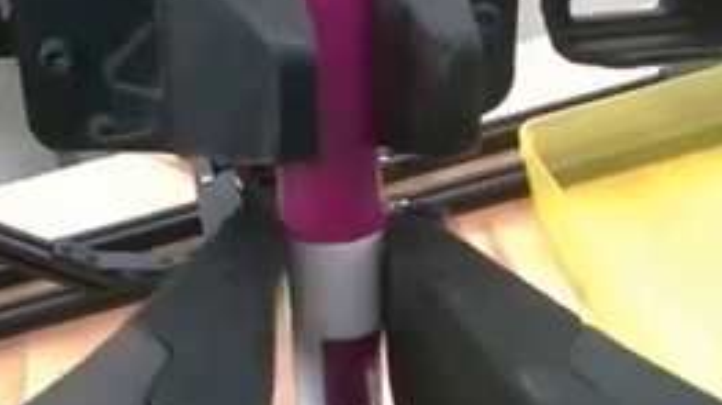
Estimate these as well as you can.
**Question:** How much distance separates the camera from the surface at (45, 265)? Tell me briefly.
**Answer:** About 62.0 cm.

**Question:** I'd like to know which is nearer the camera: the surface at (81, 45) or the surface at (26, 219). Tell me briefly.
**Answer:** The surface at (81, 45), by the look of it.

**Question:** Quick one: depth of the surface at (128, 287)? Tell me briefly.
**Answer:** Looks like 65.0 cm.

**Question:** which one closer to camera, the surface at (254, 119) or the surface at (163, 329)? Tell me briefly.
**Answer:** The nearer one is the surface at (163, 329).

**Question:** So how far away from us is the surface at (315, 86) in this picture? Tell me briefly.
**Answer:** Roughly 9.3 cm from the viewpoint.

